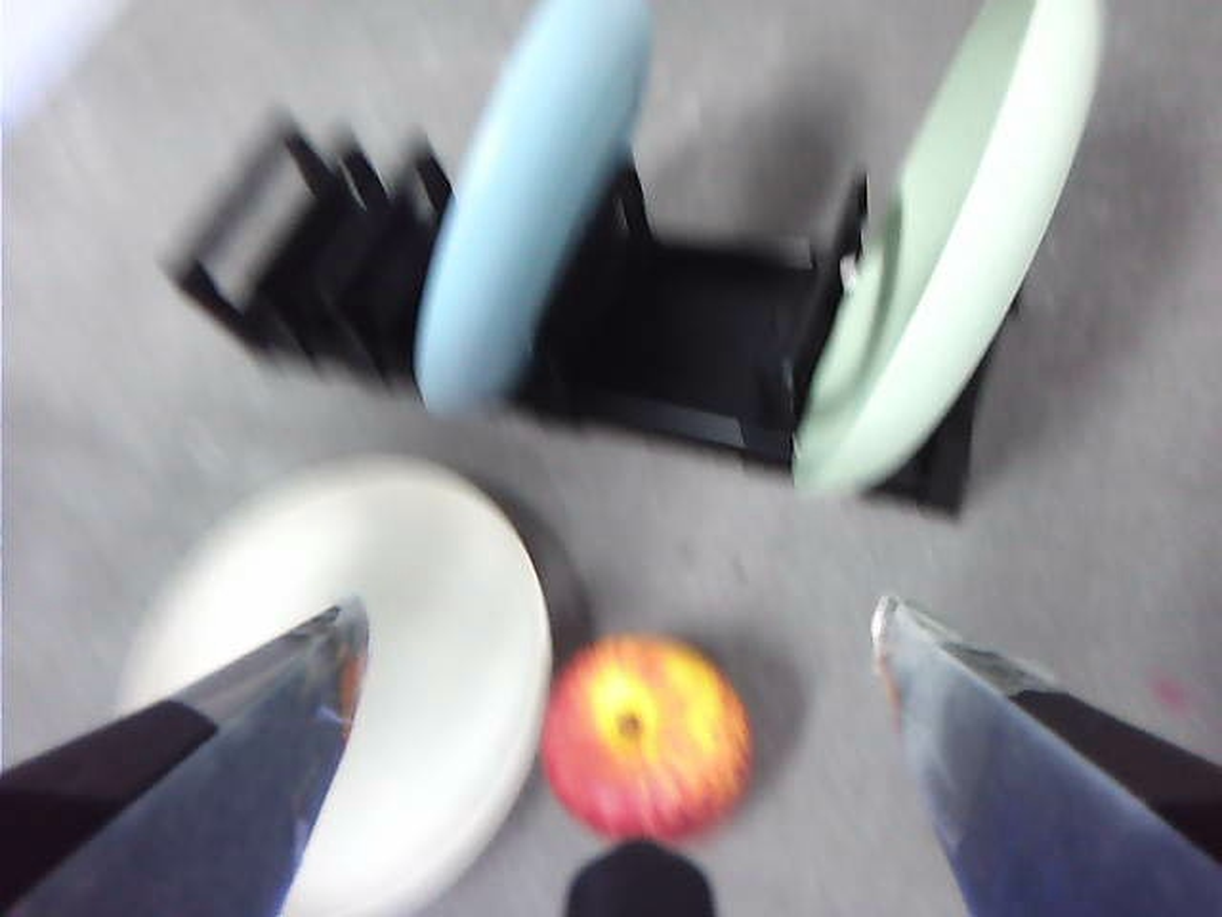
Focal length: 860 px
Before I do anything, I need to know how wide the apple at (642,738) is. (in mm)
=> It measures about 70 mm.
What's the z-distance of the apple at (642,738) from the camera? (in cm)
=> Its depth is about 28.4 cm.
